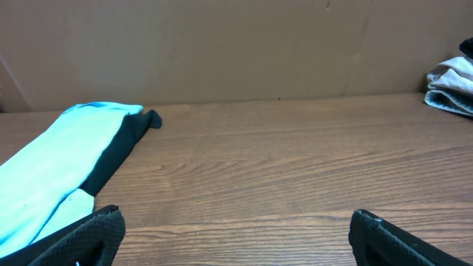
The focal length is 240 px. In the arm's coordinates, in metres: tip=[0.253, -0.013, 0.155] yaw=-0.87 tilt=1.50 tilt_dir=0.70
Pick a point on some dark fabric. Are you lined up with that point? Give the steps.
Dark fabric: at (137, 123)
Spot straight below the gripper: below the picture
Gap right in the picture ≈ -0.203 m
Gap up in the picture ≈ 0.361 m
Picture right, in the arm's axes = (cos(yaw), sin(yaw)) = (cos(-0.87), sin(-0.87)) = (0.645, -0.764)
Picture up, in the arm's axes = (-sin(yaw), cos(yaw)) = (0.764, 0.645)
Move = gap right * picture right + gap up * picture up = -0.203 * (0.645, -0.764) + 0.361 * (0.764, 0.645) = (0.145, 0.388) m
Target = tip + move = (0.253, -0.013) + (0.145, 0.388) = (0.398, 0.375) m
Length of the move = sqrt(0.145^2 + 0.388^2) = 0.414 m
Lined up (within 0.02 m)? 0.414 >= 0.02, so no
